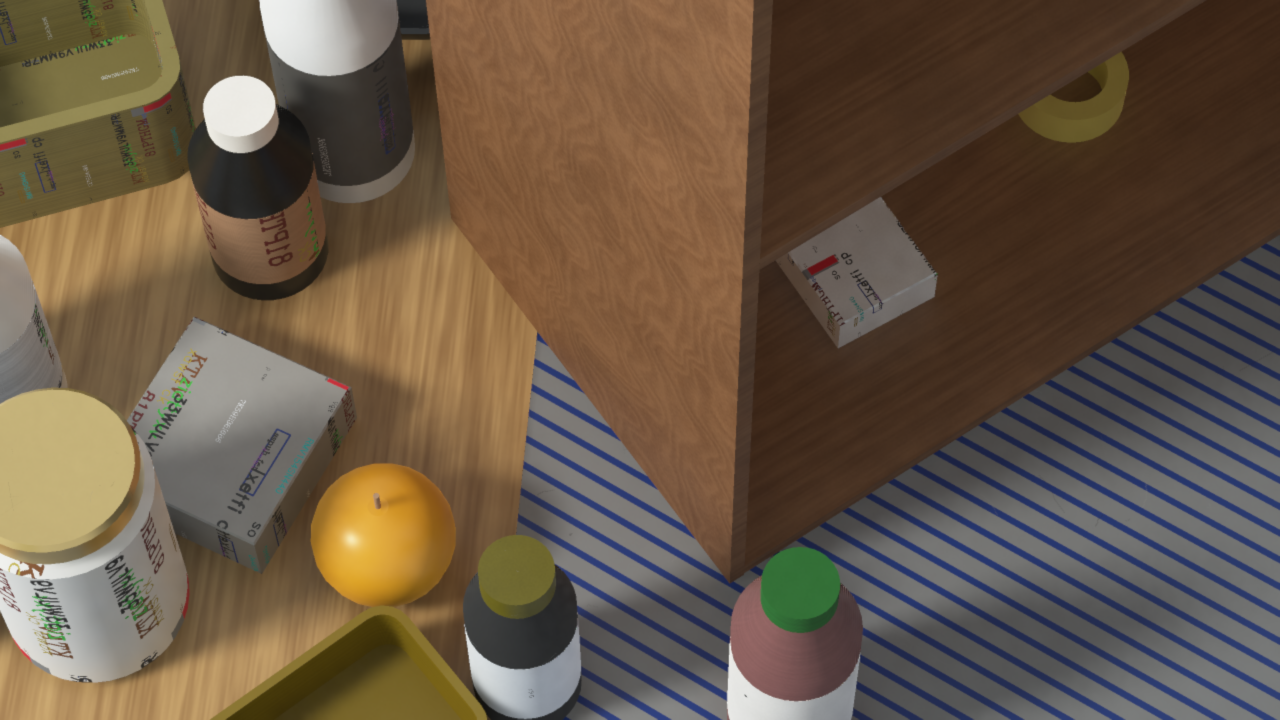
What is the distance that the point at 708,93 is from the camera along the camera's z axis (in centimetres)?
107.5

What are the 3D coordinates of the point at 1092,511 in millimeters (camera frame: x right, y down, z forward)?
(194, 65, 1394)

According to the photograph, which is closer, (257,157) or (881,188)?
(881,188)

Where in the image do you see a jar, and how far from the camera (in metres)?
[84,539], 1.248 metres

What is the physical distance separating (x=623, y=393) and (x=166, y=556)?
0.665 ft

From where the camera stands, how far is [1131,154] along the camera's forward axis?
146.9cm

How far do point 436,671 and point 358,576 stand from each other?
51 millimetres

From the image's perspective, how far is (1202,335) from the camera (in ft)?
4.704

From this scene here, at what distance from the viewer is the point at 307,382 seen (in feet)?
4.564

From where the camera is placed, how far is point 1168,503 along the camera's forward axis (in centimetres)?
139.5

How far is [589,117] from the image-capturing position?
1.204 meters

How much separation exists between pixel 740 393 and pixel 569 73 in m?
0.138

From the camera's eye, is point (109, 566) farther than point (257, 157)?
No

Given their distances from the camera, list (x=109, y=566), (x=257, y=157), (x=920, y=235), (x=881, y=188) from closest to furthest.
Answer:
(x=881, y=188) < (x=109, y=566) < (x=257, y=157) < (x=920, y=235)

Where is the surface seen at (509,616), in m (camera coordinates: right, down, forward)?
(-0.051, 0.100, 1.262)

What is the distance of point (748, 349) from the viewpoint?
1.199m

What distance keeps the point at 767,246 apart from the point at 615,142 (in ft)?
0.265

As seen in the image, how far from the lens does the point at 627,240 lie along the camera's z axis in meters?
1.244
